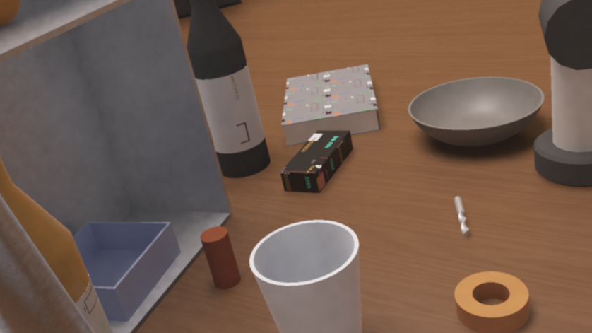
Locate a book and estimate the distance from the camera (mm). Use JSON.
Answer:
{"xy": [329, 104], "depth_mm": 1003}

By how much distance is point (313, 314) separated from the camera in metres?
0.50

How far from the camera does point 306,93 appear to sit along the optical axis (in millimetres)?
1066

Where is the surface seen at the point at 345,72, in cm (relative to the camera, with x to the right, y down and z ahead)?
(8.7, -16.4, 112.2)

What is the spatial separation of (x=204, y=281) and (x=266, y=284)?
0.23 metres

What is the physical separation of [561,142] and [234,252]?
1.292 feet

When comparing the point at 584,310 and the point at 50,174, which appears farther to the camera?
the point at 50,174

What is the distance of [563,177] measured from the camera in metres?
0.72

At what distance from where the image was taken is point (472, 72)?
109.8cm

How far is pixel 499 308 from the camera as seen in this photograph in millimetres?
548

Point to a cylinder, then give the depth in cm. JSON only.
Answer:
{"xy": [220, 257], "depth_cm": 66.6}

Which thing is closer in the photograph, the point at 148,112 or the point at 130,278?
the point at 130,278

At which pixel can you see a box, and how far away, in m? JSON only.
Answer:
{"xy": [316, 161], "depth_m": 0.843}

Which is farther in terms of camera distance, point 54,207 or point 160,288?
point 54,207

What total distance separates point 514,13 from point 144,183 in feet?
2.95

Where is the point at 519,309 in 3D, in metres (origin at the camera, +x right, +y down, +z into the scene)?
(0.189, 0.120, 0.543)

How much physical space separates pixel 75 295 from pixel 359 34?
109.9cm

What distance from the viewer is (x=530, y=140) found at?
843mm

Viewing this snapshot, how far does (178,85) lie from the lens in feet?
2.46

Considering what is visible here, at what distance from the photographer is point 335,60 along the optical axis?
4.288ft
